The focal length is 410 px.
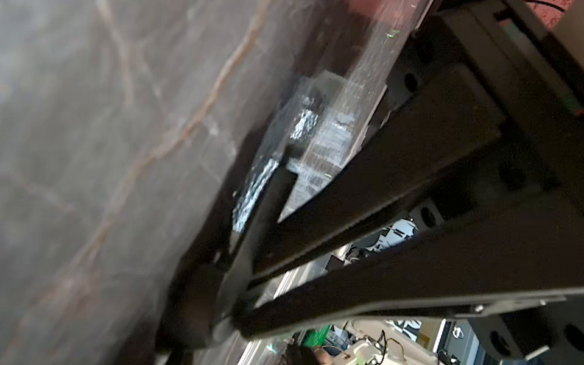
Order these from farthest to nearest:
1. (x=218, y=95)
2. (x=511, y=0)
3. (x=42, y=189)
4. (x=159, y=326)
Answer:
(x=511, y=0) > (x=159, y=326) > (x=218, y=95) > (x=42, y=189)

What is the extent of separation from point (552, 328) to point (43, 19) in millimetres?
149

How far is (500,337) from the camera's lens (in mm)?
144

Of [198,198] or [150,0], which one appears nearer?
[150,0]

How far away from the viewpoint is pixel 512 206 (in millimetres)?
100

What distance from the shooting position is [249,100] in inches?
3.08

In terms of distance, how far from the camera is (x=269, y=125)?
3.84 inches

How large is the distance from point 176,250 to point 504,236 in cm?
7.1

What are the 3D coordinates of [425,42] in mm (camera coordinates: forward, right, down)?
(123, 38, -39)

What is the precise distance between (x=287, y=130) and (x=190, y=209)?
1.82 inches

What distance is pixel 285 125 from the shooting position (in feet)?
0.363

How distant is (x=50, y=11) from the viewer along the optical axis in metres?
0.029

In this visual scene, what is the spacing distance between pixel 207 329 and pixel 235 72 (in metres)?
0.052

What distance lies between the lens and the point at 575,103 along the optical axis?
4.29 inches

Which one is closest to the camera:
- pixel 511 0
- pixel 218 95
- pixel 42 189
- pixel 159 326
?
pixel 42 189

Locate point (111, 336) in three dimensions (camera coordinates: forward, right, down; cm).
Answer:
(6.8, -3.1, 2.4)

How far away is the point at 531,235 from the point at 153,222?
0.080 m

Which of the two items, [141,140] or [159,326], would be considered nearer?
[141,140]

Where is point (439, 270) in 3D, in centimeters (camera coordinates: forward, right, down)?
(9.9, 3.2, 1.8)

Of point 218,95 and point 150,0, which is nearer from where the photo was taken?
point 150,0

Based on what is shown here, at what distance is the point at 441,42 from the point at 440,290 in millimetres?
63

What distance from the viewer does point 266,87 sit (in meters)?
0.083

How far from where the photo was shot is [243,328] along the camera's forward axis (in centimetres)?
10.5
